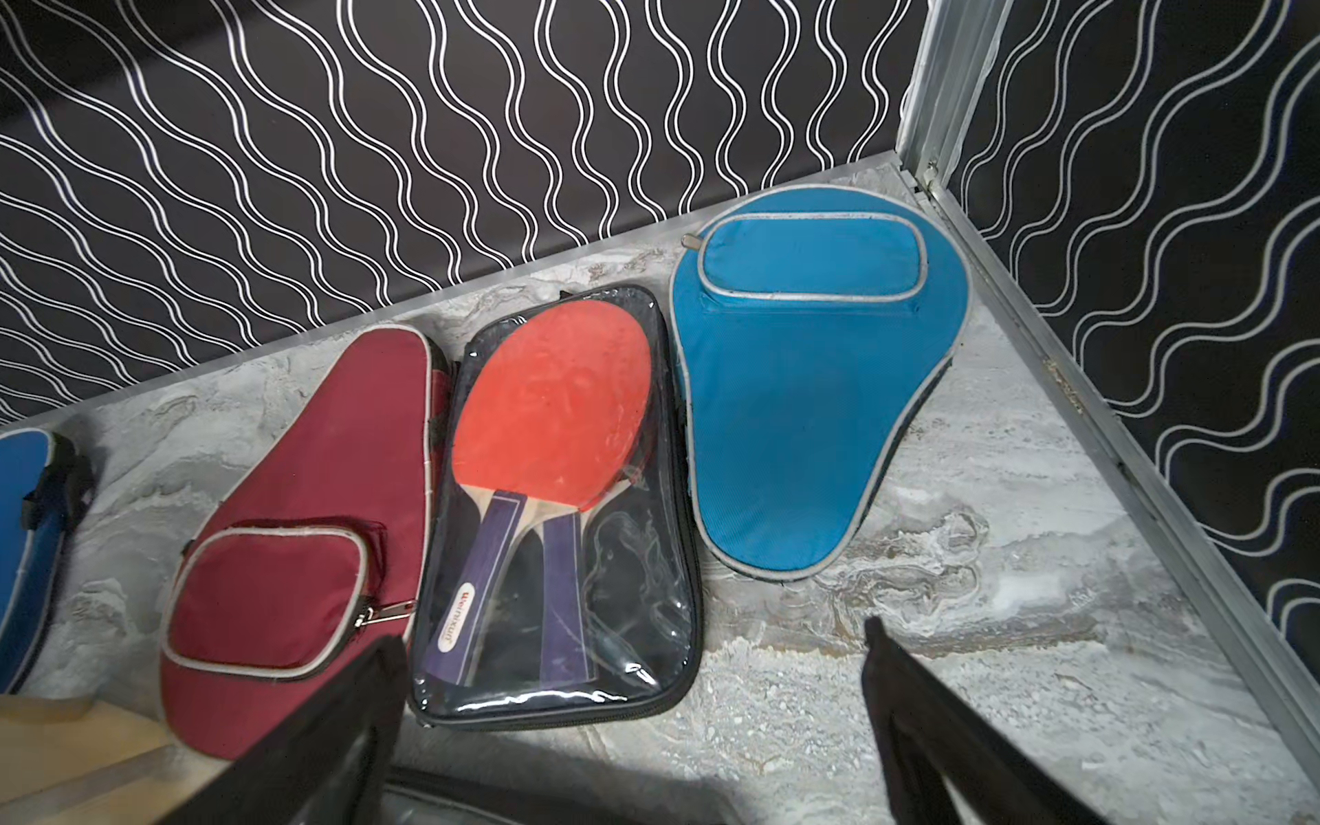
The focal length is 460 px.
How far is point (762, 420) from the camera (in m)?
0.28
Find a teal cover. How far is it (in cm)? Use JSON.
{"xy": [800, 399], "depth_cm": 28.0}
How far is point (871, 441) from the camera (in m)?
0.26
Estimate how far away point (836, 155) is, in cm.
42.6
